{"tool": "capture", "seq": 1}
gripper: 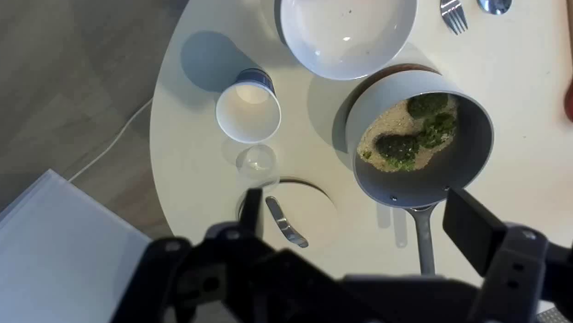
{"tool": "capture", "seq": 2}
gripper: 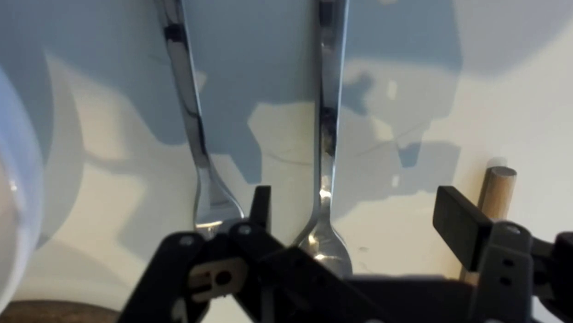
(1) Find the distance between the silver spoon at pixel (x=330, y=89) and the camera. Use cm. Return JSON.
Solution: {"result_cm": 16.0}
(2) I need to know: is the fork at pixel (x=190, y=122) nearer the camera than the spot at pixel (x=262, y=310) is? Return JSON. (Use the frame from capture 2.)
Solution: {"result": false}
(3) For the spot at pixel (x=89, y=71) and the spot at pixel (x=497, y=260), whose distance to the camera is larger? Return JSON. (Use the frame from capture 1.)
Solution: {"result": "spot at pixel (x=89, y=71)"}
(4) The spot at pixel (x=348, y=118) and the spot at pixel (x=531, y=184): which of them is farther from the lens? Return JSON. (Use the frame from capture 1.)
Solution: {"result": "spot at pixel (x=531, y=184)"}
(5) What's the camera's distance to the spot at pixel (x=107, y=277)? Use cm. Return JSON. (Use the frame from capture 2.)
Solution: {"result_cm": 19.3}
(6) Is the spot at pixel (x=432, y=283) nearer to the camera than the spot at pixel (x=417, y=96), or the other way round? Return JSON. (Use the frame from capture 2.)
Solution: {"result": "spot at pixel (x=432, y=283)"}
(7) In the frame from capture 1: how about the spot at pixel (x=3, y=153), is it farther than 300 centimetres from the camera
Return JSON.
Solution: {"result": false}
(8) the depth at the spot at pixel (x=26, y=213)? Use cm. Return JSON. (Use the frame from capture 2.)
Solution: {"result_cm": 10.8}
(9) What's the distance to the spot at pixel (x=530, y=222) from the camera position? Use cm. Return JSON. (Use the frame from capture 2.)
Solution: {"result_cm": 21.5}
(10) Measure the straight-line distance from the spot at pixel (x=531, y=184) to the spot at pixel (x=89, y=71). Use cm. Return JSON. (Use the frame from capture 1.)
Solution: {"result_cm": 141.0}
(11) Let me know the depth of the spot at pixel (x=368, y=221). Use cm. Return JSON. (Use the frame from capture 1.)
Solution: {"result_cm": 71.6}
